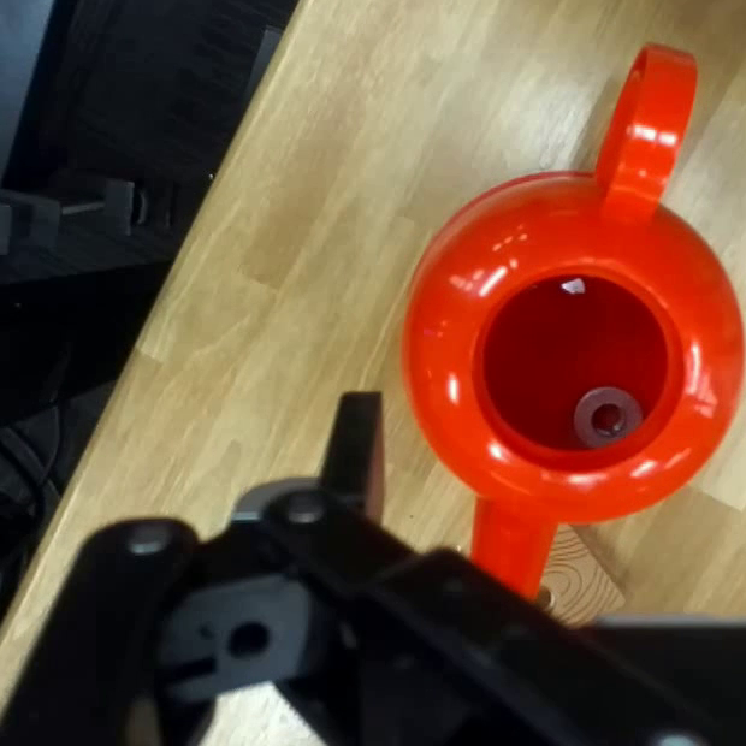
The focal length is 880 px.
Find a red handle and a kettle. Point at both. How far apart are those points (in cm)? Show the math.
Red handle: pixel (657, 98), depth ~ 21.7 cm
Kettle: pixel (572, 323), depth ~ 30.6 cm
Gap in the image plane ~ 5.7 cm
Depth gap = 30.6 - 21.7 = 8.9 cm
Straight-line distance = sqrt(gap in the image plane**2 + depth gap**2) = sqrt(5.7**2 + 8.9**2) = 10.6 cm
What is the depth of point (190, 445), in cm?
33.1
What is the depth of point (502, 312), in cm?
24.3
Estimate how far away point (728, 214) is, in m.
0.31
